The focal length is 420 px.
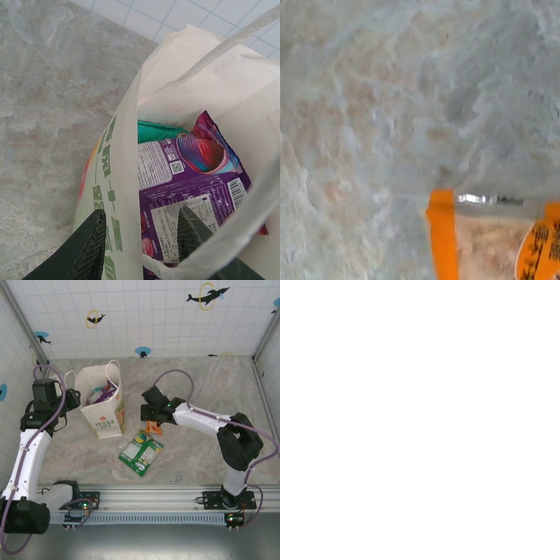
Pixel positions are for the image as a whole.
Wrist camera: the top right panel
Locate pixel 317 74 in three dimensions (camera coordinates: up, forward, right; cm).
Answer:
(3.2, 20.9, -5.1)

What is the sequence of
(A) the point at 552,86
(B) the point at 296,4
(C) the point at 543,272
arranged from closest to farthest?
(C) the point at 543,272 < (A) the point at 552,86 < (B) the point at 296,4

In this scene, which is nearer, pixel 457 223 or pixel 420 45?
pixel 457 223

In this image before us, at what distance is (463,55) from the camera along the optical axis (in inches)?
7.54

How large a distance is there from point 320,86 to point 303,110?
15 mm

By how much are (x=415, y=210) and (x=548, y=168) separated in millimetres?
60

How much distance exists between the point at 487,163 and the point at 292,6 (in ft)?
0.425

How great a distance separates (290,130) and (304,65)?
0.034 meters

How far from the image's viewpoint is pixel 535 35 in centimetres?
18.5

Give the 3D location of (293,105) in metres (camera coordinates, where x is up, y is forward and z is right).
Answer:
(0.018, 0.211, -0.064)

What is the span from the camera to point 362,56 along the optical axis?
0.672 ft

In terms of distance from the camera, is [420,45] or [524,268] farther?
[420,45]

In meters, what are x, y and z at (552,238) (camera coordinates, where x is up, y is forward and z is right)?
(-0.037, 0.157, 0.049)

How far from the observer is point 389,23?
0.667 ft

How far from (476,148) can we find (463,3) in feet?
0.218

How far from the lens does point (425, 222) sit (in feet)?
0.606

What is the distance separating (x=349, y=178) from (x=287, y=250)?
48mm

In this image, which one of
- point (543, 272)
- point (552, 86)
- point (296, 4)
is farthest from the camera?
point (296, 4)

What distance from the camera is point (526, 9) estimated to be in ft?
0.615

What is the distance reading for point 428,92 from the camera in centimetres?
19.3

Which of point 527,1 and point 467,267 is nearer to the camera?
point 467,267

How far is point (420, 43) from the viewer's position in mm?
198

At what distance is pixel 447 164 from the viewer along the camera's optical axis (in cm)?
18.6
